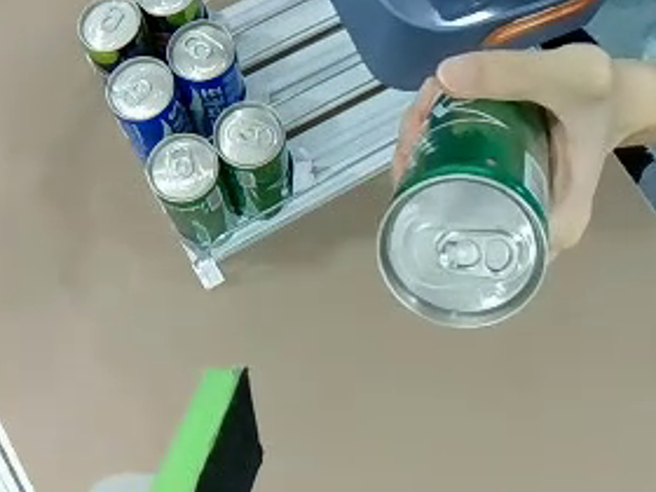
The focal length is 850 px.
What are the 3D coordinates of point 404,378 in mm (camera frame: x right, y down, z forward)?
(61, 110, 692)

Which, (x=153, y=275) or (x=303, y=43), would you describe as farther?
(x=303, y=43)

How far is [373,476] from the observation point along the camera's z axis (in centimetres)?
67.2

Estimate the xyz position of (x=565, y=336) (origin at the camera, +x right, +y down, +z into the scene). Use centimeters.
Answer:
(20.0, 7.9, 69.7)

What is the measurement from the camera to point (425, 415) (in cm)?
68.4

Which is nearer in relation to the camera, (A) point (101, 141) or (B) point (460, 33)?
(B) point (460, 33)

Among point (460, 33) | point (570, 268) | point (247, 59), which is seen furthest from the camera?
point (247, 59)

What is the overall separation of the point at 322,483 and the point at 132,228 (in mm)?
269

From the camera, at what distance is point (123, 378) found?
69.6cm

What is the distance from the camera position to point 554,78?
328mm

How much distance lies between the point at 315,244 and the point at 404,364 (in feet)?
0.413

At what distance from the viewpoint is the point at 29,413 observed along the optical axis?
2.261ft

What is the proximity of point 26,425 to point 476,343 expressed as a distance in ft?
1.279

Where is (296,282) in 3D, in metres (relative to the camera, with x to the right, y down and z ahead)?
(-0.027, 0.031, 0.714)

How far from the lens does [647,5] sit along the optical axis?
649 mm

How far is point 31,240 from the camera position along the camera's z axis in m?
0.728

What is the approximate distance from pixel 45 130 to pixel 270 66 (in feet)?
0.719

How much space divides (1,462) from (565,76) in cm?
70.6

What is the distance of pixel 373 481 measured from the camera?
671mm

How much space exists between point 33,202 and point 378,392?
347 millimetres

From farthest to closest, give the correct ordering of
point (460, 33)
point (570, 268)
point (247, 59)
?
point (247, 59)
point (570, 268)
point (460, 33)

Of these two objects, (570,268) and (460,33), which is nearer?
(460,33)

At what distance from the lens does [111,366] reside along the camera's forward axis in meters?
0.699
